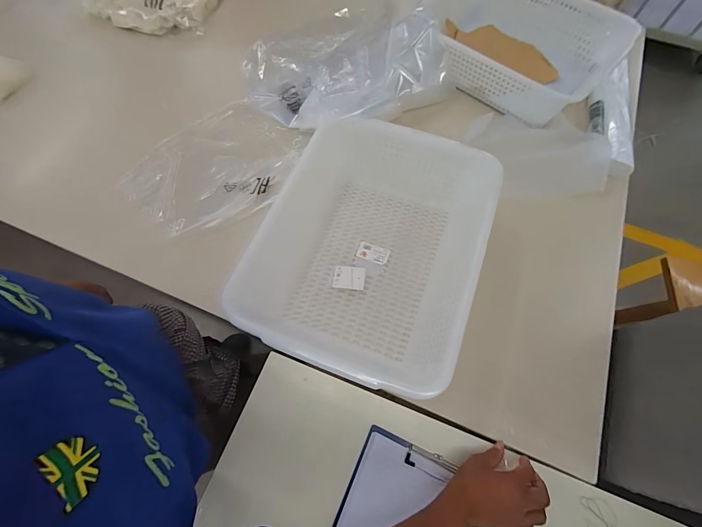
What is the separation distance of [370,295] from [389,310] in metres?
0.044

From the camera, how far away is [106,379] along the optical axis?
255 millimetres

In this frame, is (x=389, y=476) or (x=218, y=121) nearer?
(x=389, y=476)

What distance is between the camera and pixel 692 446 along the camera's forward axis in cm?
38.4

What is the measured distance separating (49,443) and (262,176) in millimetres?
592

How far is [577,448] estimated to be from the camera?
1.694 feet

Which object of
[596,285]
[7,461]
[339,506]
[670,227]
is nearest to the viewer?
[7,461]

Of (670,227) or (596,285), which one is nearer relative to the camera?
(596,285)

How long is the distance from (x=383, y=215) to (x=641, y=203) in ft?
5.721

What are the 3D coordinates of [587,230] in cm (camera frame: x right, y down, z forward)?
(48.0, -6.8, 66.6)

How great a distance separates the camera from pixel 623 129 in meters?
0.698

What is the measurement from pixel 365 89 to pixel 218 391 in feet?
2.134

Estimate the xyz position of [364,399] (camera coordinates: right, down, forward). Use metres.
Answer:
(0.022, 0.224, 0.538)

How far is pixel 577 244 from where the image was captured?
26.32 inches

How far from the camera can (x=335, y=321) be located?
585 mm

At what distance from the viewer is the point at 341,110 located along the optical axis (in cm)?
66.5

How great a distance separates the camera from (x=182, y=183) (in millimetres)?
721

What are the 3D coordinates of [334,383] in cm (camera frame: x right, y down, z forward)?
(-2.8, 20.1, 54.9)

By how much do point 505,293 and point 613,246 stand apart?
0.217 metres

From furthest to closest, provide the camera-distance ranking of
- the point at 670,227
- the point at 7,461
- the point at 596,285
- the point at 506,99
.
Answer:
the point at 670,227 > the point at 506,99 > the point at 596,285 > the point at 7,461

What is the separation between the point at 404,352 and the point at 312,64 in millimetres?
669

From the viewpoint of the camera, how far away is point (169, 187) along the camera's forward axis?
2.371 feet

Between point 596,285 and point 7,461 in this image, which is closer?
point 7,461
